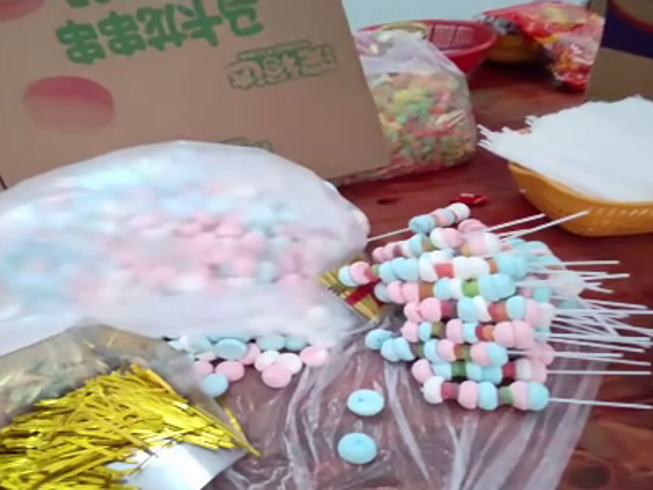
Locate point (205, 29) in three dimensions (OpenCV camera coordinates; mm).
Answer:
(-143, -328, 621)

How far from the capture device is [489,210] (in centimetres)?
69.8

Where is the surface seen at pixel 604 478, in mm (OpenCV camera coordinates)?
(193, 218, 362)

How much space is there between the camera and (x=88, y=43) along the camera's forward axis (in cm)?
58.7

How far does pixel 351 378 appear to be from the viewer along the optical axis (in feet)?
1.462

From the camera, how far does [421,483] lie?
0.355m

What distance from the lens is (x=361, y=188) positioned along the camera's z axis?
751mm

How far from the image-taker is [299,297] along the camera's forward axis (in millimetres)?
479

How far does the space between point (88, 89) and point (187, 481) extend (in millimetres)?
553

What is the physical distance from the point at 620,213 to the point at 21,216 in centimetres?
59.4

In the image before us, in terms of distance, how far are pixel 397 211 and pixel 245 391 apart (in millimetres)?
370

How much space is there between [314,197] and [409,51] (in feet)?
1.584

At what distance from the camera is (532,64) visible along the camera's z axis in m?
1.206

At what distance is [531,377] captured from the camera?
0.423m

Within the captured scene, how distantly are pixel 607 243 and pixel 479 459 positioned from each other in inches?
14.72

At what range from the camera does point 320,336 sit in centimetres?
46.6

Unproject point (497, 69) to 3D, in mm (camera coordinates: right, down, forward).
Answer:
(354, -485, 1179)
